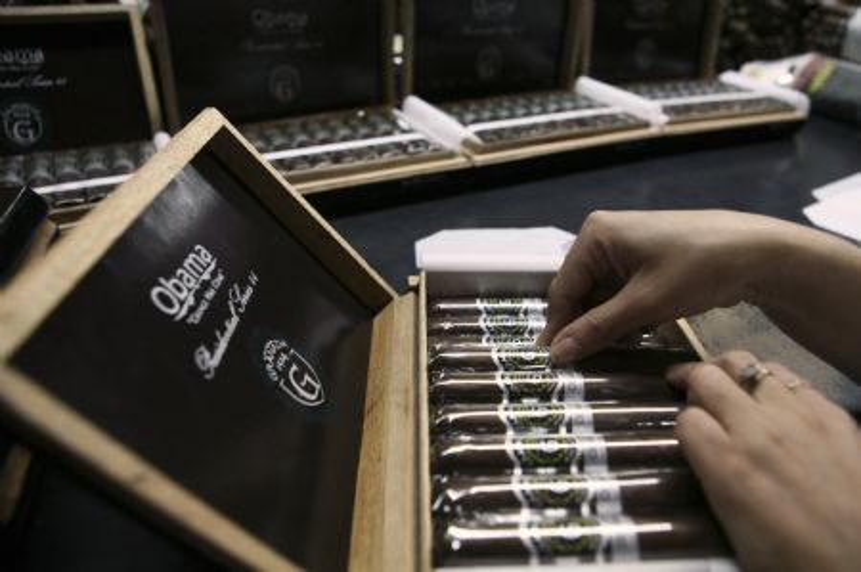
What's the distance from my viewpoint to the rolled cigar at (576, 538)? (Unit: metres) 0.428 metres
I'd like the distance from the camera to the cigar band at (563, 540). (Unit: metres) 0.428 metres
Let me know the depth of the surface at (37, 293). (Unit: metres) 0.347 metres
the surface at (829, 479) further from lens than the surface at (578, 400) no
